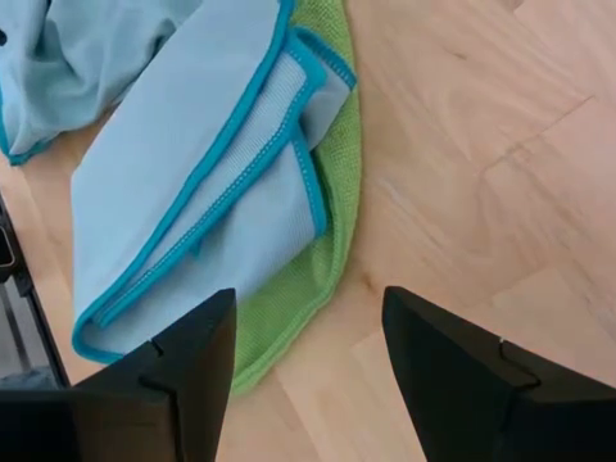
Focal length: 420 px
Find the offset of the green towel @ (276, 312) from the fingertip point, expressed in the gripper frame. left by 0.007 meters / down by 0.058 meters / forward by 0.092 meters
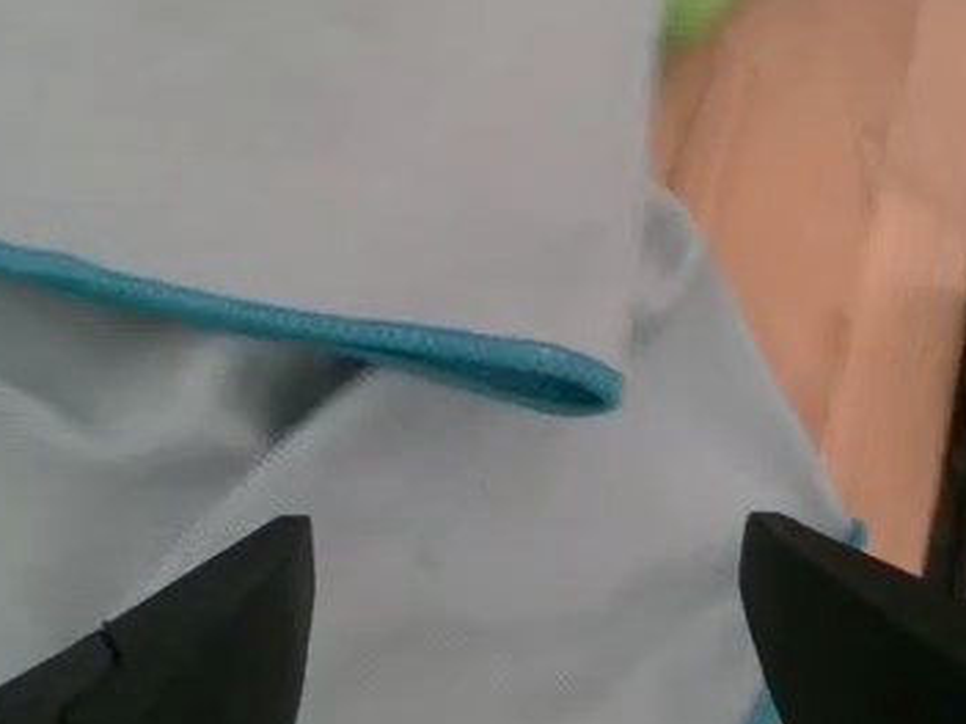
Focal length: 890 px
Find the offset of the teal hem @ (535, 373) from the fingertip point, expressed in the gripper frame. right by 0.005 meters / up by 0.003 meters / forward by 0.065 meters
